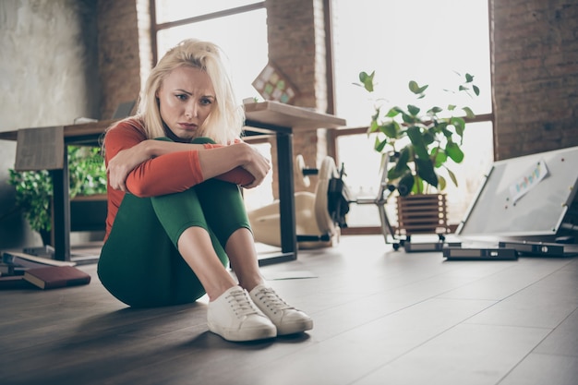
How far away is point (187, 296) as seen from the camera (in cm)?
188

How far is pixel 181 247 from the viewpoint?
56.8 inches

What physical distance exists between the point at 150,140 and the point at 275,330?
1.93ft

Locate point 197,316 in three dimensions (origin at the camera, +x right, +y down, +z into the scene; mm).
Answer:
(-248, 335, 1717)

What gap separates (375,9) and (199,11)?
193 centimetres

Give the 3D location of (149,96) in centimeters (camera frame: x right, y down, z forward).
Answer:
(-39, -27, 179)

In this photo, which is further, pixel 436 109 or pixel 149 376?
pixel 436 109

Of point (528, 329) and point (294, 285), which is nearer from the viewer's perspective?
point (528, 329)

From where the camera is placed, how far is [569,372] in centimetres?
100

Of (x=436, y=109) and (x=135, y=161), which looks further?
(x=436, y=109)

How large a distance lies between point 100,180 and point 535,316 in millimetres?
4865

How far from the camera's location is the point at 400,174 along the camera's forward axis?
14.1 feet

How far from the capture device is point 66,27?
651 cm

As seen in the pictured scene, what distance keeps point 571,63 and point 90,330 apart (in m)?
4.16

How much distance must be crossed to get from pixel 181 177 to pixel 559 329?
2.94 ft

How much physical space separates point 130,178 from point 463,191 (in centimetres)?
421

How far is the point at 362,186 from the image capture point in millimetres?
5723

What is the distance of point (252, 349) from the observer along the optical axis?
1272 mm

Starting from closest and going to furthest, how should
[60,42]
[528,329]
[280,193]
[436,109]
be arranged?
[528,329], [280,193], [436,109], [60,42]

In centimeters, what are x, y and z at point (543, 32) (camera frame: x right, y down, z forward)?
(187, -117, 467)

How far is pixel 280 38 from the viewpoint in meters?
5.71

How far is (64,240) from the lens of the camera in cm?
362

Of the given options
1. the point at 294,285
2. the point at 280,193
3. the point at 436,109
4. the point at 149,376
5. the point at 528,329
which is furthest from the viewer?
the point at 436,109
